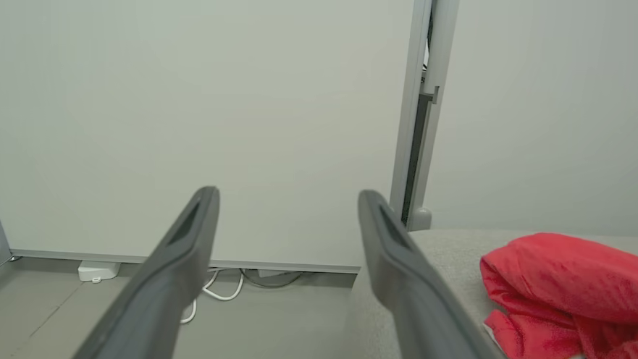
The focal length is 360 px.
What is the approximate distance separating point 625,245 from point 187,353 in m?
0.73

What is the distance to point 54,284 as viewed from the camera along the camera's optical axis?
0.83m

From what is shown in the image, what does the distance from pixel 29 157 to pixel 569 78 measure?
1.12 m

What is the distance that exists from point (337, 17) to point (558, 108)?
1.493 ft

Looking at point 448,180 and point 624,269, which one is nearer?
point 624,269

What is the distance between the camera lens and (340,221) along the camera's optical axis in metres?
0.80

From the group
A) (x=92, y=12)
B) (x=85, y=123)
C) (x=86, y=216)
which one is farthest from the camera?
(x=86, y=216)

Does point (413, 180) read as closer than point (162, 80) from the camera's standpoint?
No

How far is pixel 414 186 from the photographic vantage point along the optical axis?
77.6 centimetres

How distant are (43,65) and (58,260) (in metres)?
0.55

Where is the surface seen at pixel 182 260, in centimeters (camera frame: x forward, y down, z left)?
(7.5, 1.8, 3.0)

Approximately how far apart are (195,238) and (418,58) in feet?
2.19

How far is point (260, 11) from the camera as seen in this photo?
631mm

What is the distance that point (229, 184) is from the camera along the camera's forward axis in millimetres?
761

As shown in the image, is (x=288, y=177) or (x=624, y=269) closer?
(x=624, y=269)

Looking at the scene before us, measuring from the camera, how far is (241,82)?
26.75 inches

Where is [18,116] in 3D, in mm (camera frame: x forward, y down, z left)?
(697, -137, 645)

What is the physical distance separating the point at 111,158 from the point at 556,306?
0.80 meters

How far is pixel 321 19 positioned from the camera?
0.64m

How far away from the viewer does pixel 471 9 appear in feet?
2.07

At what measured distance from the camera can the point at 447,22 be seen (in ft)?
2.11

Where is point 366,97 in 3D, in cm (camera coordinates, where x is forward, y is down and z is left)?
(69.4, -15.9, -8.8)

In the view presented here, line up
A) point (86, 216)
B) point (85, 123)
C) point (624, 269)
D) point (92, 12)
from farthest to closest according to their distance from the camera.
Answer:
point (86, 216) > point (85, 123) > point (92, 12) > point (624, 269)
